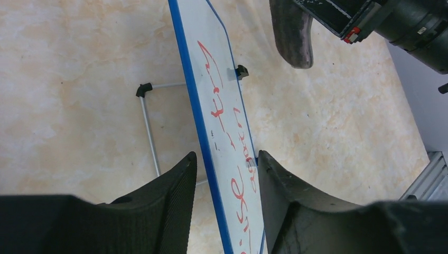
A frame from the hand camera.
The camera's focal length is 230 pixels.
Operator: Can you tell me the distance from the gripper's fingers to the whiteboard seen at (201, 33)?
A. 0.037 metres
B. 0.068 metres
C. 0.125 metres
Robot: C
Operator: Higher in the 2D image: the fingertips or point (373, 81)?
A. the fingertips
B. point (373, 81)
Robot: B
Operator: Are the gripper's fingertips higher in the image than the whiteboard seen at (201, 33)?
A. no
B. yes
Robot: A
